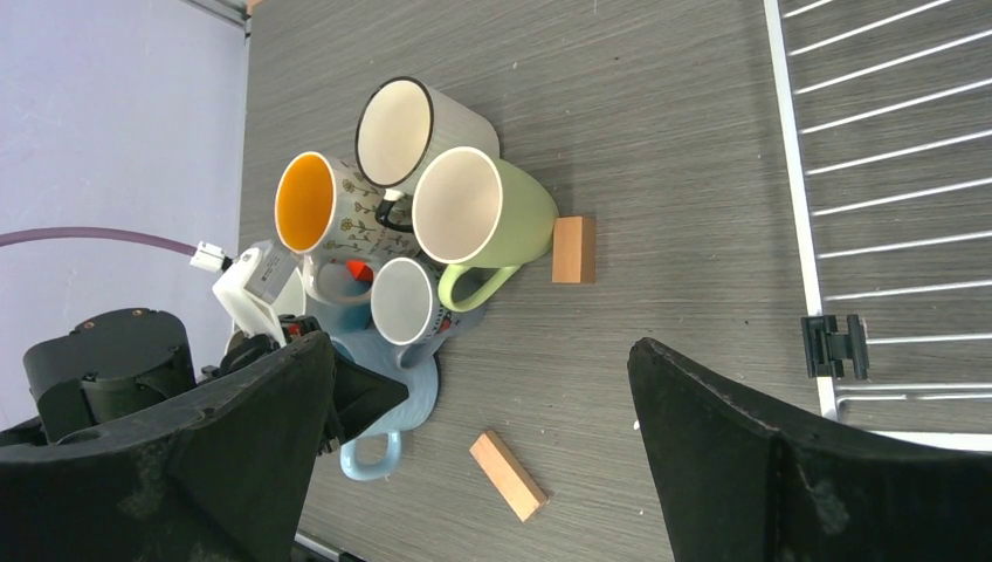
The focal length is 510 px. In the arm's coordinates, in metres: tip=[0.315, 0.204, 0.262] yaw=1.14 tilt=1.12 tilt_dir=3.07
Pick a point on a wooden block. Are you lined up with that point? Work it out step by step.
Wooden block: at (497, 461)
Spot straight below the gripper: (699, 350)
Offset right in the picture: about -0.164 m
Offset up in the picture: about -0.092 m
Picture right, in the arm's axes = (cos(yaw), sin(yaw)) = (cos(1.14), sin(1.14)) = (0.418, 0.909)
Picture up, in the arm's axes = (-sin(yaw), cos(yaw)) = (-0.909, 0.418)
Move = offset right * picture right + offset up * picture up = -0.164 * (0.418, 0.909) + (-0.092) * (-0.909, 0.418) = (0.015, -0.188) m
Target = tip + move = (0.315, 0.204) + (0.015, -0.188) = (0.330, 0.016) m
Distance to move = sqrt(0.015^2 + (-0.188)^2) = 0.189 m
Lined up (within 0.02 m)? 0.189 >= 0.02, so no
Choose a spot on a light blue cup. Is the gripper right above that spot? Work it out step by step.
Light blue cup: at (363, 345)
Spot straight below the gripper: (699, 350)
Offset right in the picture: about -0.253 m
Offset up in the picture: about 0.005 m
Picture right, in the arm's axes = (cos(yaw), sin(yaw)) = (cos(1.14), sin(1.14)) = (0.418, 0.909)
Picture up, in the arm's axes = (-sin(yaw), cos(yaw)) = (-0.909, 0.418)
Move = offset right * picture right + offset up * picture up = -0.253 * (0.418, 0.909) + 0.005 * (-0.909, 0.418) = (-0.110, -0.228) m
Target = tip + move = (0.315, 0.204) + (-0.110, -0.228) = (0.205, -0.024) m
Distance to move = sqrt((-0.110)^2 + (-0.228)^2) = 0.253 m
Lined up (within 0.02 m)? 0.253 >= 0.02, so no
